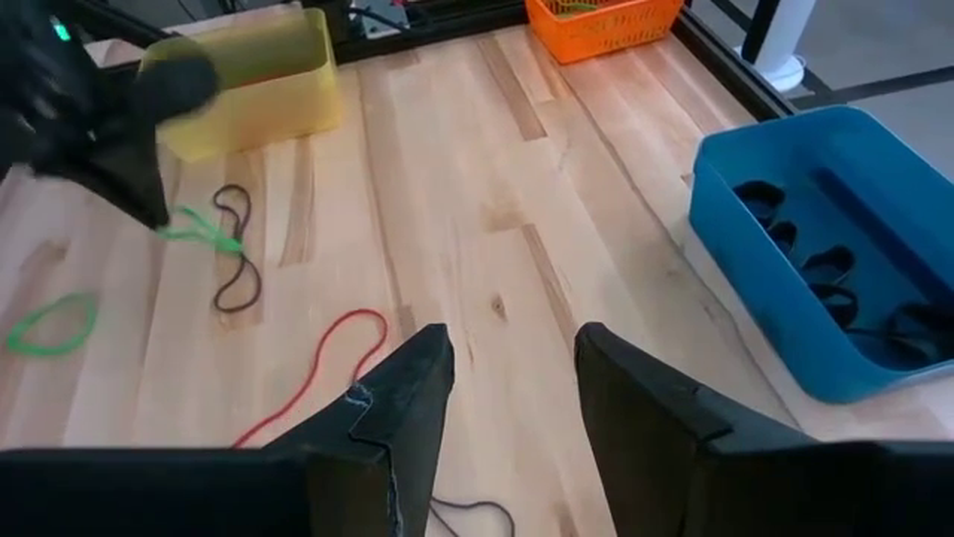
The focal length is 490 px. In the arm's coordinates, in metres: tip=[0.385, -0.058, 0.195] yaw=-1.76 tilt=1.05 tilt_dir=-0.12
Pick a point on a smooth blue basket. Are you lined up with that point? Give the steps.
Smooth blue basket: at (872, 206)
Going straight down, the gripper lands at: (536, 529)
Error right in the image ~ 0.255 m
Error up in the image ~ 0.194 m
Image right, in the arm's axes = (cos(yaw), sin(yaw)) = (cos(-1.76), sin(-1.76)) = (-0.188, -0.982)
Image up, in the arm's axes = (-sin(yaw), cos(yaw)) = (0.982, -0.188)
Move = error right * image right + error up * image up = 0.255 * (-0.188, -0.982) + 0.194 * (0.982, -0.188) = (0.143, -0.287) m
New position = tip + move = (0.385, -0.058) + (0.143, -0.287) = (0.528, -0.345) m
Distance to move = sqrt(0.143**2 + (-0.287)**2) = 0.321 m
Lined up (within 0.02 m)? 0.321 >= 0.02, so no
